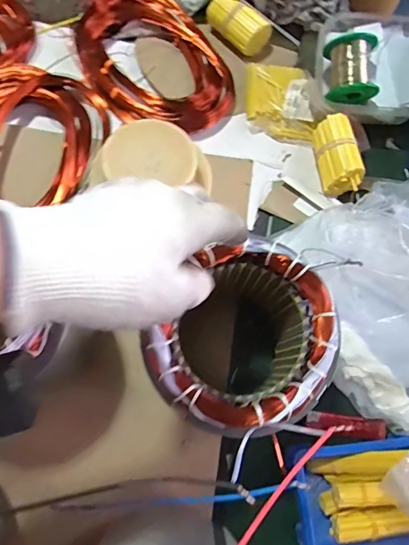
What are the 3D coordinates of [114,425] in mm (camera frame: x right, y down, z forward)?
(-94, 159, 426)

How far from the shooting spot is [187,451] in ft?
1.386

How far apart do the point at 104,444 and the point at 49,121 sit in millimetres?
395

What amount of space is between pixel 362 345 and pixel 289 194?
194 mm

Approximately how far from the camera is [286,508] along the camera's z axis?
16.07 inches

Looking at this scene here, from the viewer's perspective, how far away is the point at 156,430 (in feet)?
1.398

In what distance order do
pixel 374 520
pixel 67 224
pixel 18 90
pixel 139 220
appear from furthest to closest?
pixel 18 90, pixel 374 520, pixel 139 220, pixel 67 224

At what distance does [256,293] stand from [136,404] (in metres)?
0.177

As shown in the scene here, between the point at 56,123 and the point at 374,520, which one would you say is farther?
the point at 56,123

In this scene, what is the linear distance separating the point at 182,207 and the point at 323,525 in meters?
0.371

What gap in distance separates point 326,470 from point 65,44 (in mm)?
603

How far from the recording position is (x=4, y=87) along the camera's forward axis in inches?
19.69

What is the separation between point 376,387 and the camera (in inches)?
16.77

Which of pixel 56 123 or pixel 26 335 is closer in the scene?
pixel 26 335

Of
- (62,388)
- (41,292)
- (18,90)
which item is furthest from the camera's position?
(18,90)

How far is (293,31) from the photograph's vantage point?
0.559 metres

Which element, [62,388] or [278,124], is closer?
[62,388]

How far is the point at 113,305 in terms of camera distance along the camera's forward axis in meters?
0.162

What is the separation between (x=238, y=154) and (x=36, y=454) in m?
0.405

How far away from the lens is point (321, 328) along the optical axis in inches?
11.68

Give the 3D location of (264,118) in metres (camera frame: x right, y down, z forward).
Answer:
(0.075, -0.194, 0.516)

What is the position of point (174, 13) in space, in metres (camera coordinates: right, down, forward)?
(-0.040, -0.344, 0.545)

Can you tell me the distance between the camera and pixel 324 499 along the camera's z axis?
1.308 feet
